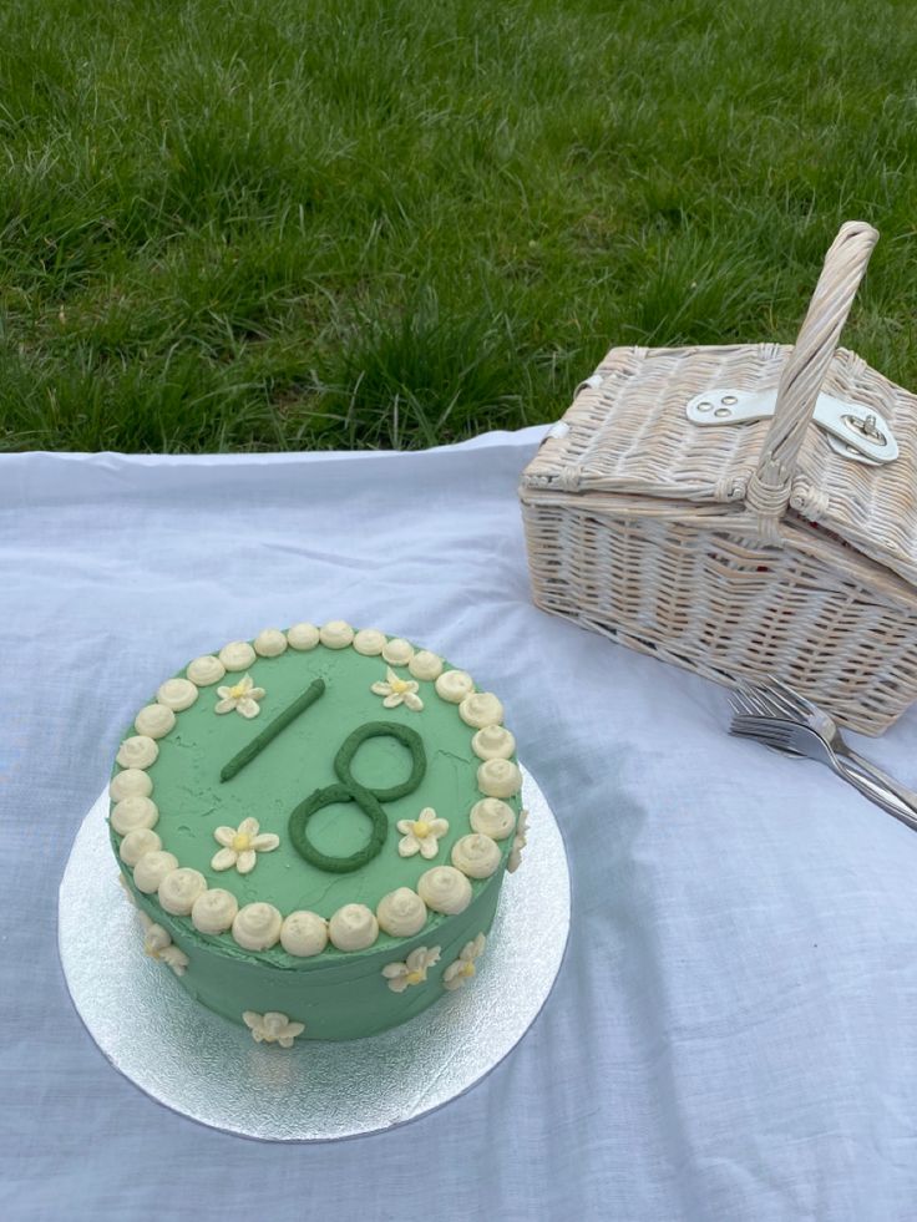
Distance between the silver cake board at pixel (308, 1068) and the round cake at pixel (319, 830) please
(A) 30cm
(B) 44cm
(C) 20cm
(D) 13cm

(D)

The buttercream rosette border at pixel (348, 916) is how far from the camera?
(A) 67cm
(B) 34cm
(C) 262cm
(D) 133cm

(A)

Tell me how far it is between the spot at (346, 736) and the basket handle at pixel (807, 373).
(A) 30cm
(B) 44cm

(A)

i need the depth for the spot at (319, 851)
(A) 70cm
(B) 144cm

(A)

